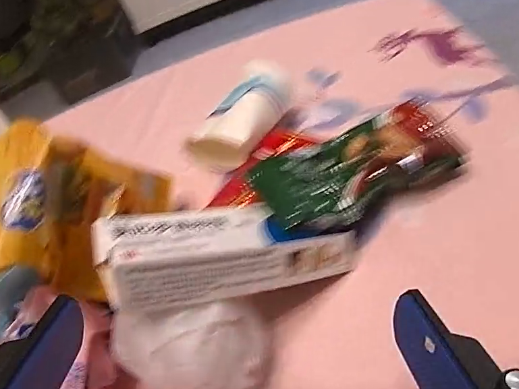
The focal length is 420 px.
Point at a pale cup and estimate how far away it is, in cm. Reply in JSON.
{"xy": [248, 114], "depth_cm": 29.5}
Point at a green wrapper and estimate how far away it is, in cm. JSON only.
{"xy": [349, 168], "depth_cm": 23.4}
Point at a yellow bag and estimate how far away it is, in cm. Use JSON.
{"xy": [32, 212], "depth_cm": 18.6}
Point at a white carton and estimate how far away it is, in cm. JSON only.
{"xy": [221, 252], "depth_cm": 18.0}
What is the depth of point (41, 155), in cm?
19.8
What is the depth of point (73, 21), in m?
1.78
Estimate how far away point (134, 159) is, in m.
0.39
